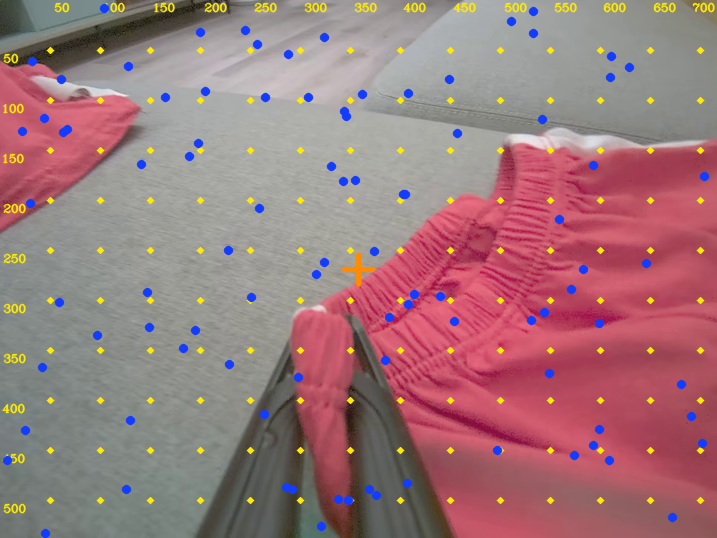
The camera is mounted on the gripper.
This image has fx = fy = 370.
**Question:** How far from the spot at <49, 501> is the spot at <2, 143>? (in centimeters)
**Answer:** 19.8 cm

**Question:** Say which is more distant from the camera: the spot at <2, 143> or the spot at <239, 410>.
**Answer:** the spot at <2, 143>

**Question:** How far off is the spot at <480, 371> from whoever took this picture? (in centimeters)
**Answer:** 10.6 cm

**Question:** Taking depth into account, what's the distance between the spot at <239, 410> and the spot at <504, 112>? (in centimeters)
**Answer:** 42.3 cm

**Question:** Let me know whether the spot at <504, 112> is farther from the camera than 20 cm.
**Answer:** yes

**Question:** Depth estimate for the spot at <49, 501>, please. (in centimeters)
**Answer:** 8.7 cm

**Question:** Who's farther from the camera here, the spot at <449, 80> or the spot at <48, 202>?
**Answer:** the spot at <449, 80>

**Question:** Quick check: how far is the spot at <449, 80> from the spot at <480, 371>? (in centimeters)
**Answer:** 42.8 cm

